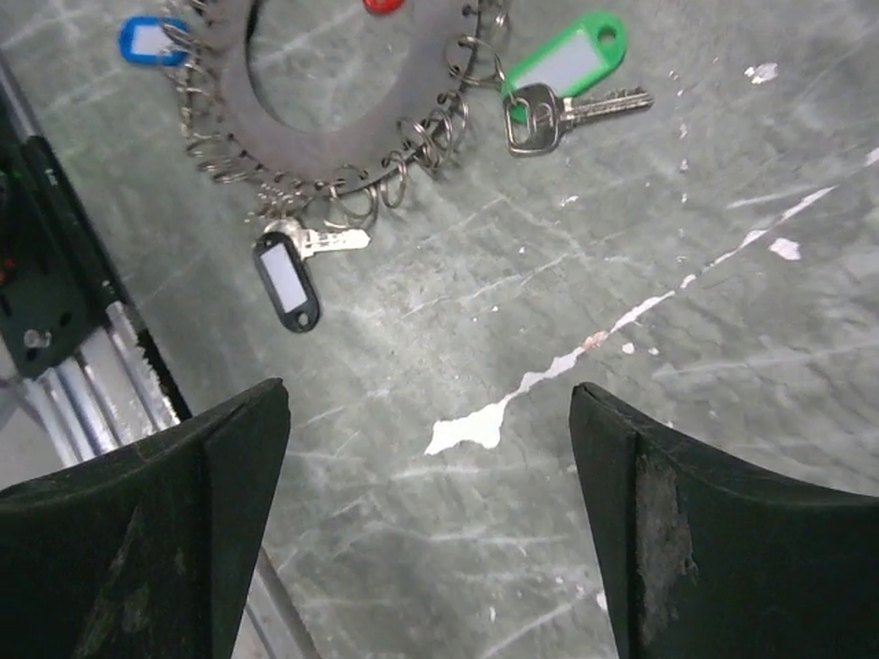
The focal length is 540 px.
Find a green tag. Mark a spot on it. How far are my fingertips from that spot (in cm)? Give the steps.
Where the fingertips would meet: pixel (438, 386), depth ≈ 14.9 cm
Green tag: pixel (587, 51), depth ≈ 19.6 cm
Ahead = object depth - fingertip depth = 19.6 - 14.9 = 4.7 cm
Right of the fingertips ≈ 5.3 cm
Down from the fingertips ≈ -11.7 cm
Total distance = sqrt(ahead^2 + right^2 + down^2) = sqrt(4.7^2 + 5.3^2 + (-11.7)^2) = 13.7 cm
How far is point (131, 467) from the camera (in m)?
0.083
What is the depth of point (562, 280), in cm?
20.4
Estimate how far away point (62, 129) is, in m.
0.301
